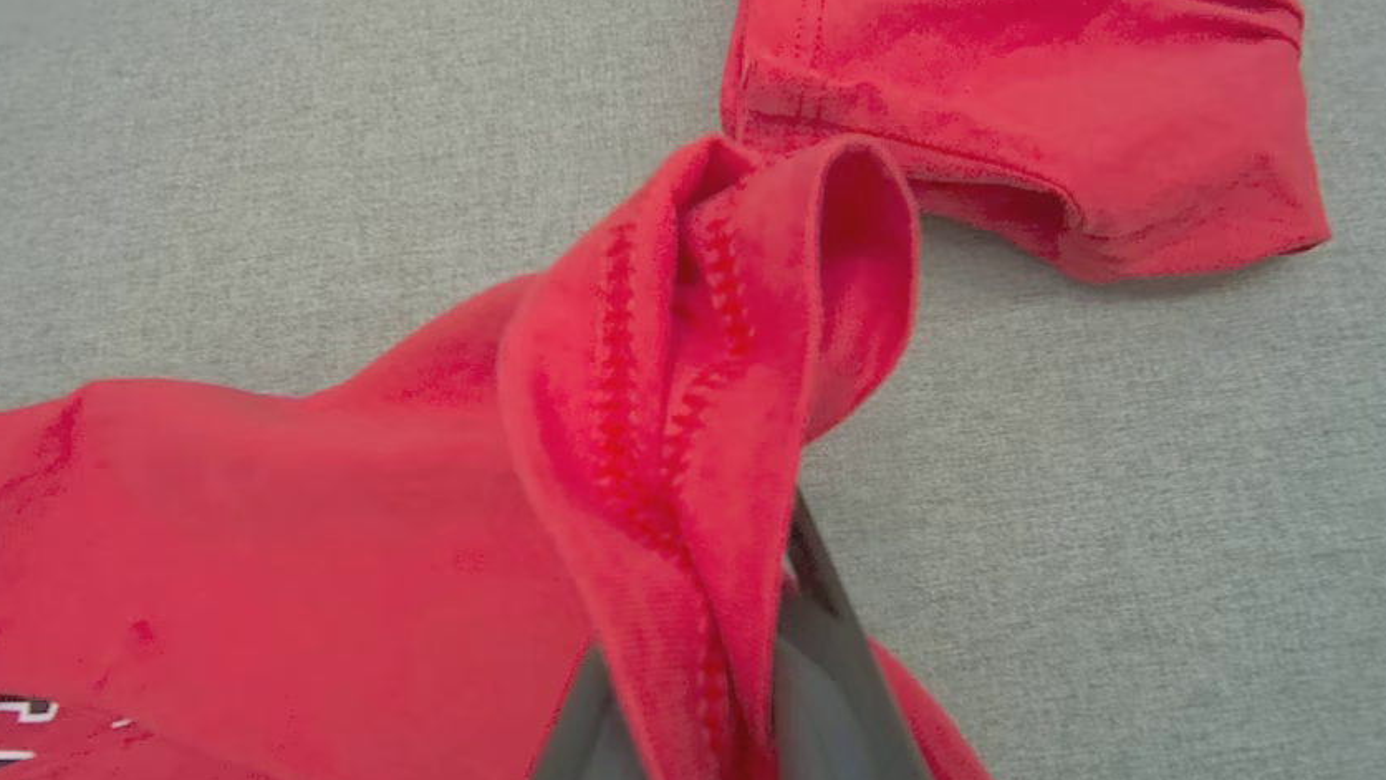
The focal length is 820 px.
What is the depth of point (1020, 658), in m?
0.20
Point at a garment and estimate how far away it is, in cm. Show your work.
Pixel: (1022, 9)
Edges: (729, 57), (1299, 57)
Size in the image = 1299 - 729 = 570 px
Real size ≈ 14.7 cm
Distance from the camera = focal length · real size / size in the image = 820 · 14.7 / 570 = 21.1 cm
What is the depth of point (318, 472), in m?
0.19
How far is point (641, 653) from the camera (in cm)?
7.2
